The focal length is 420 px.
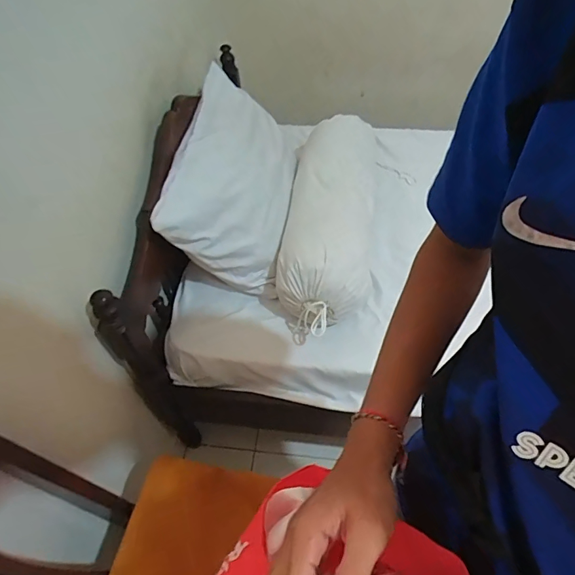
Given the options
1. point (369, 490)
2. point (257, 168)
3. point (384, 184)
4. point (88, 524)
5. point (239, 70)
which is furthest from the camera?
point (239, 70)

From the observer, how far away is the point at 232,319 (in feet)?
3.332

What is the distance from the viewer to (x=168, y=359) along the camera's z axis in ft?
3.347

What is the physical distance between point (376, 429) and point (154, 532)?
54.8cm

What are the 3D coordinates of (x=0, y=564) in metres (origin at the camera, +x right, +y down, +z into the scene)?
(-0.383, 0.371, 0.562)

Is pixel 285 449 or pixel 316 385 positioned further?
pixel 285 449

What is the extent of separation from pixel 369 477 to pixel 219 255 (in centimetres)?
69.1

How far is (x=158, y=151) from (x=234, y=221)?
0.799 ft

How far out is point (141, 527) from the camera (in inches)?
27.53

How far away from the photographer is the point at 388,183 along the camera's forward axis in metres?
1.201

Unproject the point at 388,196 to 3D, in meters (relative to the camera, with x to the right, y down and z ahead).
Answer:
(0.289, -0.261, 1.192)

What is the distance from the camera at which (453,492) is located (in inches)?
13.97

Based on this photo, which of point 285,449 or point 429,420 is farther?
point 285,449

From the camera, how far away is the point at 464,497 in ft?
1.108

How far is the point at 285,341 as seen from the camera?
977mm

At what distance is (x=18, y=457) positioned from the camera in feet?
1.922

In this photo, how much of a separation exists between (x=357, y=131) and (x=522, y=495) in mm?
1139

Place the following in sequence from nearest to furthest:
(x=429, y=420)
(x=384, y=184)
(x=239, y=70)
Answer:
(x=429, y=420)
(x=384, y=184)
(x=239, y=70)

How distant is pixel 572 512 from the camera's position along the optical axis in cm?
25.0

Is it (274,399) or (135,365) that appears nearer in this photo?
(135,365)

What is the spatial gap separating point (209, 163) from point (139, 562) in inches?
31.55

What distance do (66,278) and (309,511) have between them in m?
1.008

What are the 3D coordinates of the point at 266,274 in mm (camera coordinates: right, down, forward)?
(-50, -31, 1016)
